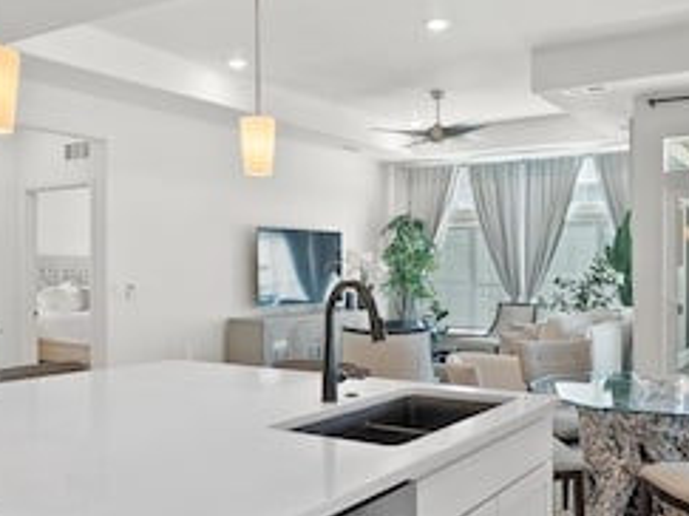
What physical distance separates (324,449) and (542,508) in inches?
35.2

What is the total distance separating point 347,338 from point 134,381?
2735 mm

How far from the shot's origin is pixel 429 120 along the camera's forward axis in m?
8.03

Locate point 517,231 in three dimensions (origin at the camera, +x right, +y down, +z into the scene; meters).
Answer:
(2.09, -0.32, 8.70)

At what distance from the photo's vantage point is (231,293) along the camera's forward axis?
718cm

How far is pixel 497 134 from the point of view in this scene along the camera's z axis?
26.1 feet

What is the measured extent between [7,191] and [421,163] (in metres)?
4.63

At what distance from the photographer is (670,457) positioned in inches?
128

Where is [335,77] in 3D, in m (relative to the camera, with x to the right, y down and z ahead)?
(-0.05, -1.56, 6.44)

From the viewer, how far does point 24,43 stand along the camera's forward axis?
15.5 ft

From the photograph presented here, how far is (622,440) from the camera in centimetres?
330

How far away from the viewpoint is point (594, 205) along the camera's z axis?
8.41 metres

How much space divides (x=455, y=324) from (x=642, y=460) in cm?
608

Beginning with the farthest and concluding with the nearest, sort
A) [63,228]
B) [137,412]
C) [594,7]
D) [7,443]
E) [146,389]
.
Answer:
[63,228]
[594,7]
[146,389]
[137,412]
[7,443]

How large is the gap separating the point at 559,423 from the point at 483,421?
84.2 inches

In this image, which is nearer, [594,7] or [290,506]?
[290,506]

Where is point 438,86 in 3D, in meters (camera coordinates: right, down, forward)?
(0.86, -1.53, 6.57)

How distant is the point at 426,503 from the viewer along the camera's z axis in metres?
1.62

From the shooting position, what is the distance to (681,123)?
5509 mm

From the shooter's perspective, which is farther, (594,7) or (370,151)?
(370,151)

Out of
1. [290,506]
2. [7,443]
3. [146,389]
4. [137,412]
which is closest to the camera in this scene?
[290,506]

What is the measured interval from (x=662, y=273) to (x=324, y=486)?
489 cm
